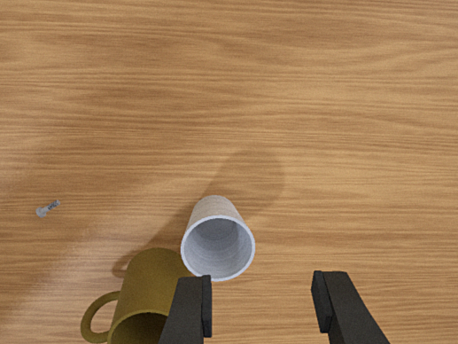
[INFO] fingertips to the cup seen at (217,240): 33.3 cm
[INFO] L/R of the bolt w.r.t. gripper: left
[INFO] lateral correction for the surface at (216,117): left
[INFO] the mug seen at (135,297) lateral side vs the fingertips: left
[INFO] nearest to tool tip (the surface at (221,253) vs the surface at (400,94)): the surface at (221,253)
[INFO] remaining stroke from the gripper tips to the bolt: 25.0 cm
